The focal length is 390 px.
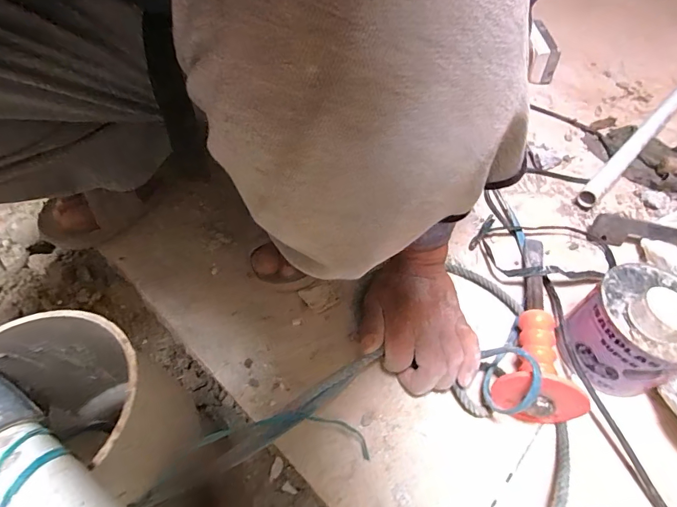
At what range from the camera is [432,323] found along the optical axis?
363 mm

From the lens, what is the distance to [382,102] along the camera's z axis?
99mm

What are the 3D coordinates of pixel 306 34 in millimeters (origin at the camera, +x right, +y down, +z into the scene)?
(-7, -50, 90)

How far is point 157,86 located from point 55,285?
34.2 centimetres

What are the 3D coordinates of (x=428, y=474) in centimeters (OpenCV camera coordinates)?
(7.8, 18.9, 33.1)

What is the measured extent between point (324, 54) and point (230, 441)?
1.419ft

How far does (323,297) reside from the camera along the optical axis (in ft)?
1.407

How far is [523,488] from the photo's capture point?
322 millimetres

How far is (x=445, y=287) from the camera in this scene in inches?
16.00

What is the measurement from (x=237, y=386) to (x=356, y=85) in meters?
0.339

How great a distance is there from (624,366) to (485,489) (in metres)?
0.163

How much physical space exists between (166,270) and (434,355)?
0.309m

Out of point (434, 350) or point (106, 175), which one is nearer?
point (434, 350)

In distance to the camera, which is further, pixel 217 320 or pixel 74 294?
pixel 74 294

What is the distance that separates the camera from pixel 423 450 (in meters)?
0.342

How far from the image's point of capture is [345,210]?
0.396 feet

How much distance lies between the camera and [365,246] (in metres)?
0.134

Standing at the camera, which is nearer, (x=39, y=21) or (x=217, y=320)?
(x=39, y=21)

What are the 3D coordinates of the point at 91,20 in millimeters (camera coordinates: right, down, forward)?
(-177, -168, 298)

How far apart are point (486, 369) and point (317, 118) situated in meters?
0.340

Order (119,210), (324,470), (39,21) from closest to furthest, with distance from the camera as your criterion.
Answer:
(39,21)
(324,470)
(119,210)

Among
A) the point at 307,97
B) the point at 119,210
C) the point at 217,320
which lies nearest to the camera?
the point at 307,97

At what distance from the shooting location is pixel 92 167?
0.411 metres
